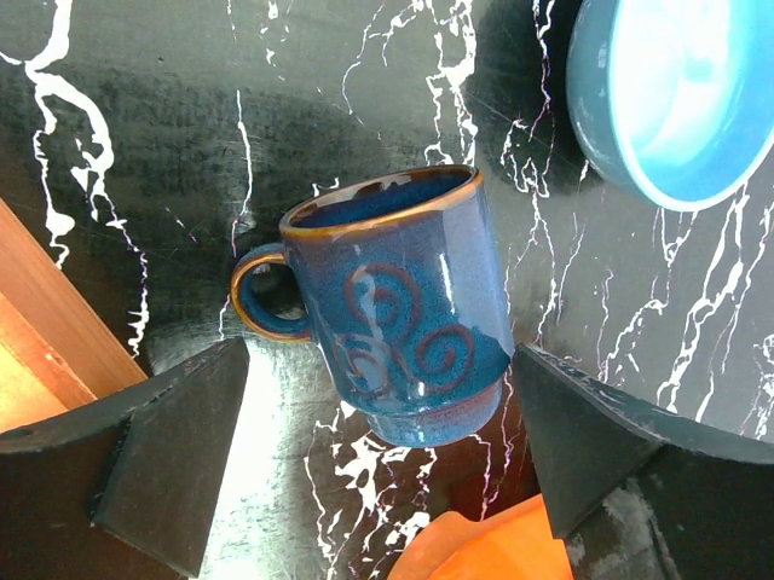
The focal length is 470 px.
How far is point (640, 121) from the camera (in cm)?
21.9
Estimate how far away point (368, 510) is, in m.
0.218
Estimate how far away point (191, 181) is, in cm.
15.3
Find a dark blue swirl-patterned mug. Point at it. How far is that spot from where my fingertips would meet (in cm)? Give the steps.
Where the fingertips would meet: pixel (382, 355), depth: about 14.9 cm
Dark blue swirl-patterned mug: pixel (393, 320), depth: about 12.5 cm
Forward = object depth - fingertip depth = 12.5 - 14.9 = -2.4 cm
Right of the fingertips: about 0.3 cm
Down from the fingertips: about -1.2 cm
Straight-line distance = sqrt(forward^2 + right^2 + down^2) = sqrt((-2.4)^2 + 0.3^2 + (-1.2)^2) = 2.7 cm
